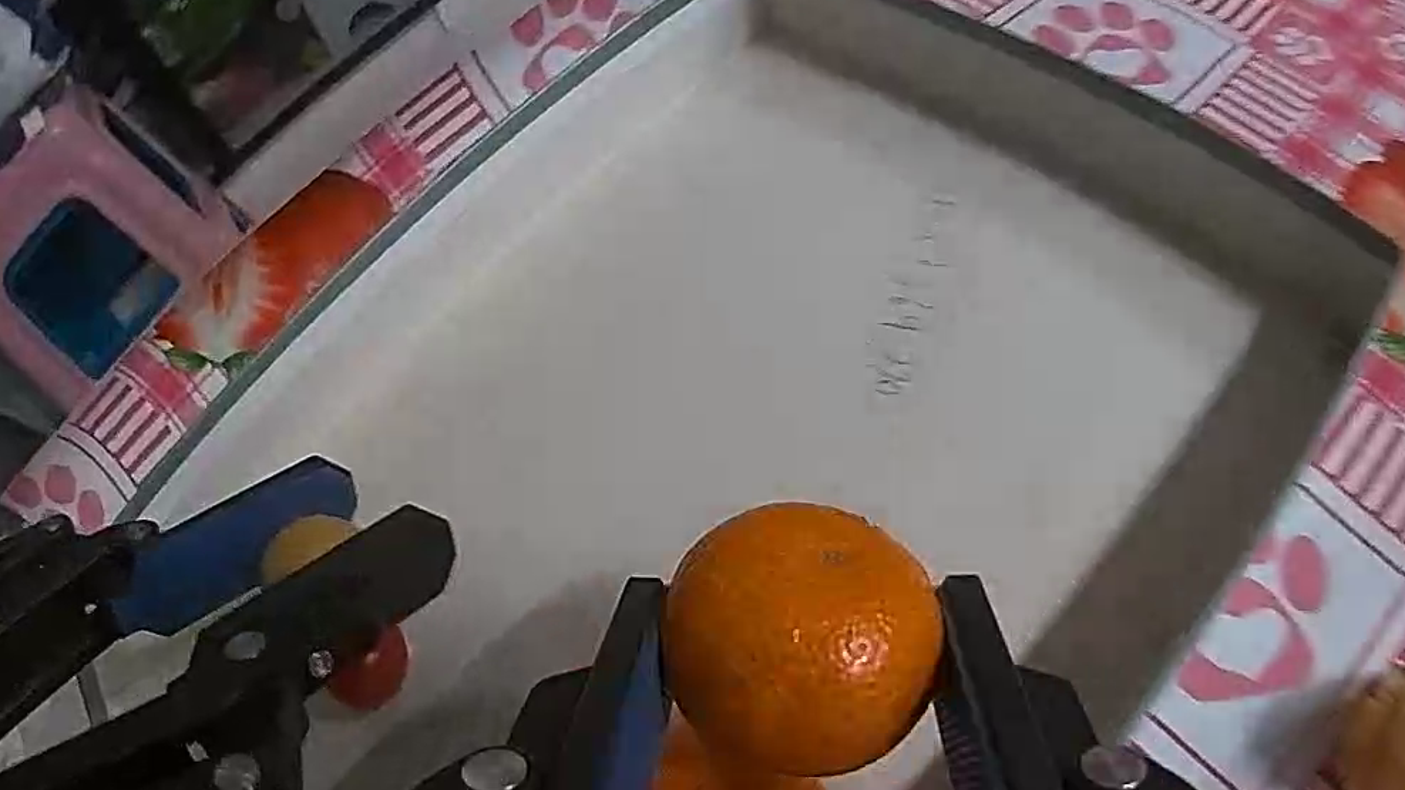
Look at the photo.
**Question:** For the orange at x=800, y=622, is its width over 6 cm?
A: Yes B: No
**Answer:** B

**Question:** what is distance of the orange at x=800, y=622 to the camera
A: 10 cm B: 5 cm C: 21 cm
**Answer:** A

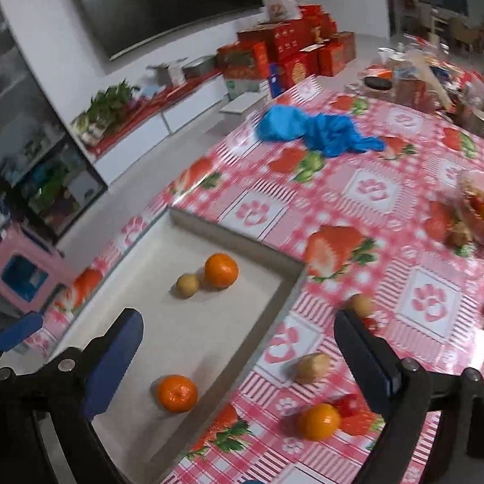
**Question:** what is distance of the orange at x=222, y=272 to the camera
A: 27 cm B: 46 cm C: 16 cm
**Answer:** A

